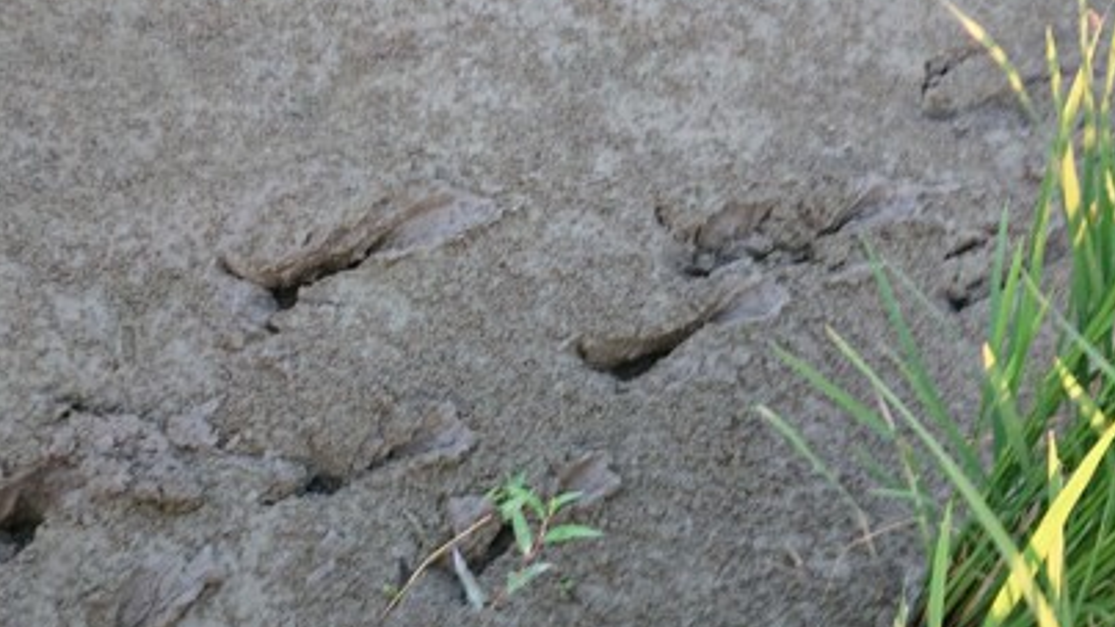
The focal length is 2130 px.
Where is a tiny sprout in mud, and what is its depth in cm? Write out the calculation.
Position in the image: (520, 528)
Endpoints: (385, 606), (583, 498)
Size in the image = sqrt((583 - 385)^2 + (606 - 498)^2) = 226 px
True size ≈ 9.2 cm
Distance = focal length * true size / size in the image = 2130 * 9.2 / 226 = 86.7 cm
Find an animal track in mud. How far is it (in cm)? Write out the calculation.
Position in the image: (365, 241)
Endpoints: (238, 277), (495, 203)
Size in the image = sqrt((495 - 238)^2 + (277 - 203)^2) = 267 px
True size ≈ 12.2 cm
Distance = focal length * true size / size in the image = 2130 * 12.2 / 267 = 97.3 cm
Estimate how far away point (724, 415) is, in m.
0.925
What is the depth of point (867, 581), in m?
0.877
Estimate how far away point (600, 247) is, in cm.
98.4
